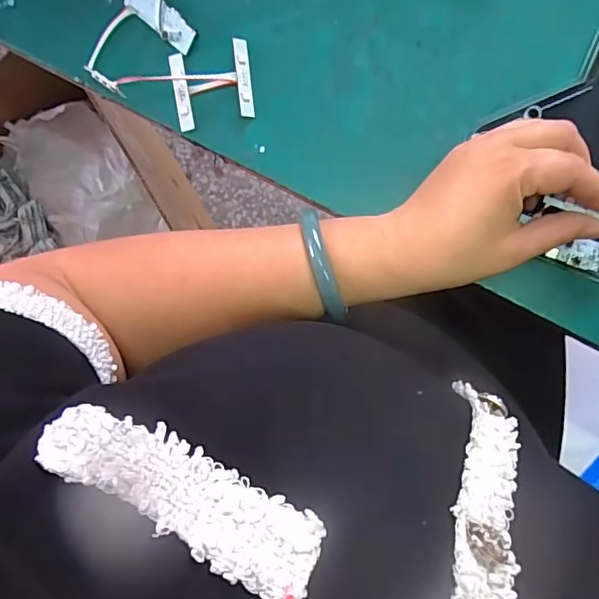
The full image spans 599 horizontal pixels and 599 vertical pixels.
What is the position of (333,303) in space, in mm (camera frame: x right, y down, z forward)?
(20, 2, 305)

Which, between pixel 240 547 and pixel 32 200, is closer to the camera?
pixel 240 547

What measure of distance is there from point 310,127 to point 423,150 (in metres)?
0.079

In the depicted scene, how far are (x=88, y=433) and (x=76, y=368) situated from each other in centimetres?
9.1

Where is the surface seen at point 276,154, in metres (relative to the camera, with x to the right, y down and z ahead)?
(-0.016, -0.101, 0.363)

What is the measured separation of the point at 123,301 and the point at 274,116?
0.560 ft

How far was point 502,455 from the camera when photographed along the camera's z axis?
21.2cm

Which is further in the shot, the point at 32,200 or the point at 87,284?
the point at 32,200

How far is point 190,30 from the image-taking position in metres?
0.369

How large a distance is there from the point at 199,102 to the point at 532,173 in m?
0.227

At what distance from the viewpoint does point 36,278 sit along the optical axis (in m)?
0.275

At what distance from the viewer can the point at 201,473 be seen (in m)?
0.155

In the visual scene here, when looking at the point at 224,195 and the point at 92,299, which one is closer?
the point at 92,299

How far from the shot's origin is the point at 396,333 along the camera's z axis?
16.44 inches

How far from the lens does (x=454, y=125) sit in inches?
13.98

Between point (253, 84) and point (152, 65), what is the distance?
0.076m

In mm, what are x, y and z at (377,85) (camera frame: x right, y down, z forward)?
(54, -147, 360)

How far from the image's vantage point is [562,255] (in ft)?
1.076

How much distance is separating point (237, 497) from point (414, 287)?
18.5cm

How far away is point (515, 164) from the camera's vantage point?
269 mm

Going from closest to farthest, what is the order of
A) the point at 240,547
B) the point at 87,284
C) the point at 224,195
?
1. the point at 240,547
2. the point at 87,284
3. the point at 224,195

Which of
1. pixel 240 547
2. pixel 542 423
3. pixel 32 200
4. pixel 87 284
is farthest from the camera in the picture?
pixel 32 200

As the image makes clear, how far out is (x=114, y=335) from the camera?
11.44 inches
